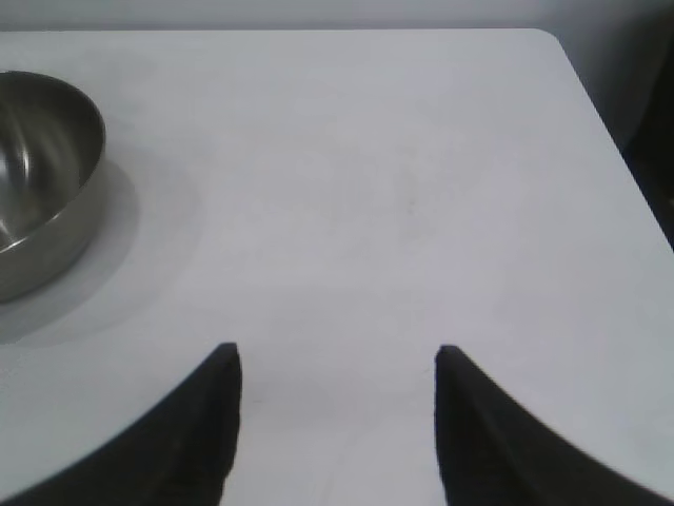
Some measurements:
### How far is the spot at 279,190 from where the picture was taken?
47.3 centimetres.

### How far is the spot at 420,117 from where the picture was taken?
54.1 centimetres.

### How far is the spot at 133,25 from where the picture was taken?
68.9 centimetres.

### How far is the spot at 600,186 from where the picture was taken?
47.3 centimetres.

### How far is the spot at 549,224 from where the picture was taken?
44.4 centimetres.

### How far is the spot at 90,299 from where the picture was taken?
39.5 centimetres.

